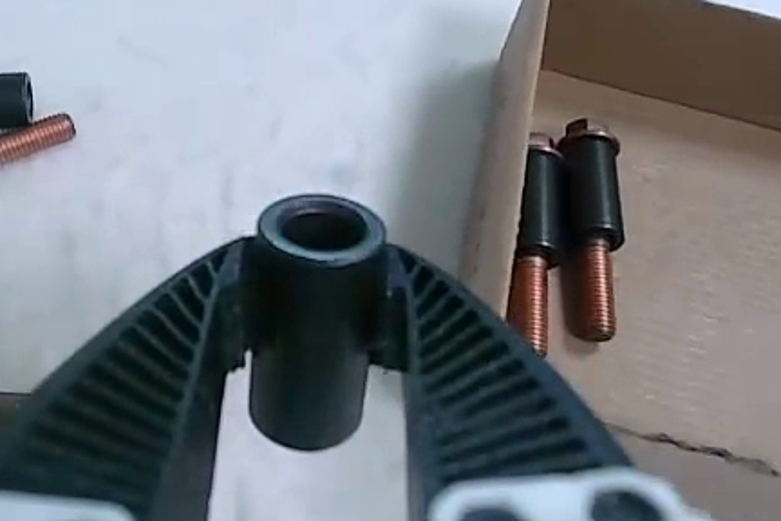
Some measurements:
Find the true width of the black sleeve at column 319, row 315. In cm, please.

2.1 cm

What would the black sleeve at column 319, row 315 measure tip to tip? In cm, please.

4.2 cm

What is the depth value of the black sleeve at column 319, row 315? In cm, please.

12.3 cm

